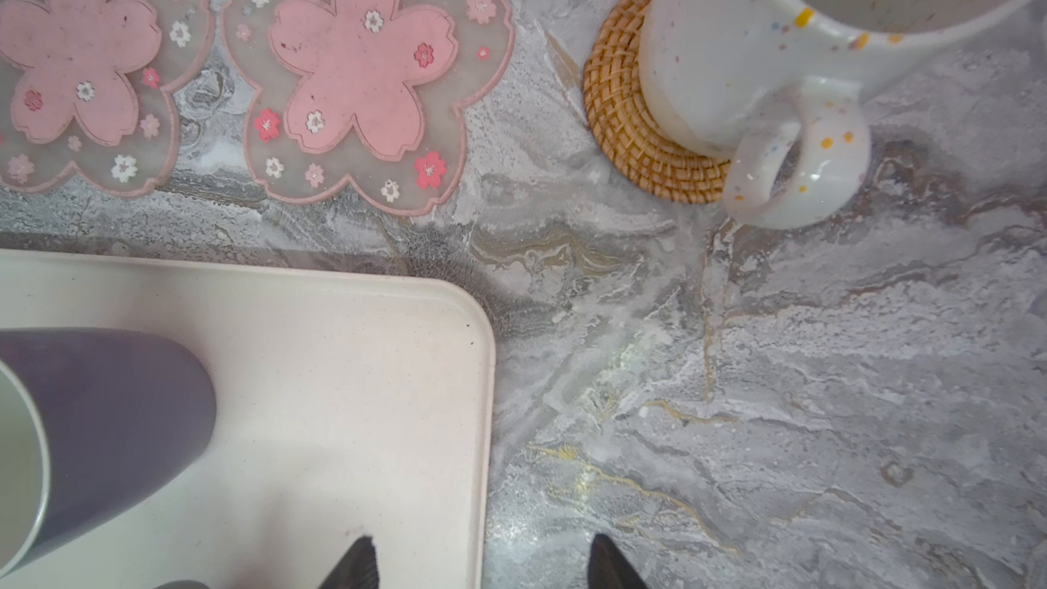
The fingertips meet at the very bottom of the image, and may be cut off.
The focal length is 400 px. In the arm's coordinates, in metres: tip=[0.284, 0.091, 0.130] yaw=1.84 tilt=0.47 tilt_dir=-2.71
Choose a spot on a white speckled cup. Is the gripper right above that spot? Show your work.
White speckled cup: at (739, 63)
Where the gripper would land: (492, 435)
Error right in the picture ≈ 0.079 m
Error up in the picture ≈ 0.126 m
Picture right, in the arm's axes = (cos(yaw), sin(yaw)) = (cos(1.84), sin(1.84)) = (-0.266, 0.964)
Picture up, in the arm's axes = (-sin(yaw), cos(yaw)) = (-0.964, -0.266)
Move = error right × picture right + error up × picture up = 0.079 × (-0.266, 0.964) + 0.126 × (-0.964, -0.266) = (-0.142, 0.043) m
New position = tip + move = (0.284, 0.091) + (-0.142, 0.043) = (0.142, 0.134) m
Length of the move = √((-0.142)² + 0.043²) = 0.148 m
Lined up (within 0.02 m)? 0.148 ≥ 0.02, so no
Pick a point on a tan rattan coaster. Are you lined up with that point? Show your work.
Tan rattan coaster: at (628, 129)
Where the gripper would land: (492, 435)
Error right in the picture ≈ 0.067 m
Error up in the picture ≈ 0.141 m
Picture right, in the arm's axes = (cos(yaw), sin(yaw)) = (cos(1.84), sin(1.84)) = (-0.266, 0.964)
Picture up, in the arm's axes = (-sin(yaw), cos(yaw)) = (-0.964, -0.266)
Move = error right × picture right + error up × picture up = 0.067 × (-0.266, 0.964) + 0.141 × (-0.964, -0.266) = (-0.154, 0.027) m
New position = tip + move = (0.284, 0.091) + (-0.154, 0.027) = (0.130, 0.118) m
Length of the move = √((-0.154)² + 0.027²) = 0.156 m
Lined up (within 0.02 m)? 0.156 ≥ 0.02, so no
